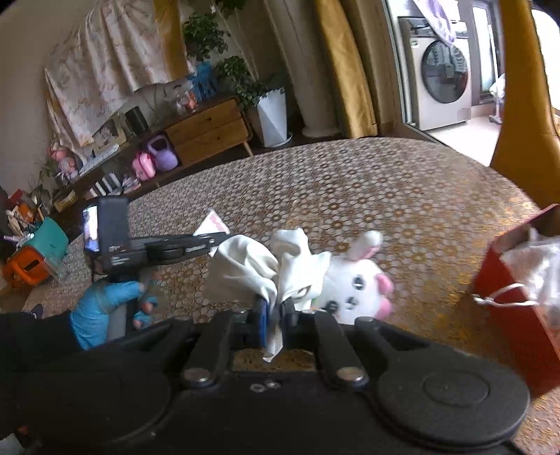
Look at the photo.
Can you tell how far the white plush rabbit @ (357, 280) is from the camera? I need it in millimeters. ~211 mm
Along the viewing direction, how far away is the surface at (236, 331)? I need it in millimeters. ~99 mm
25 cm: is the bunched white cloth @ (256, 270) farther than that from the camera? no
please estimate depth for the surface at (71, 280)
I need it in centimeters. ~52.1 cm
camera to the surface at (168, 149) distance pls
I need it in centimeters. ~157.6 cm
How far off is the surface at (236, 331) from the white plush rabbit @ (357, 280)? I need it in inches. ~5.5 in
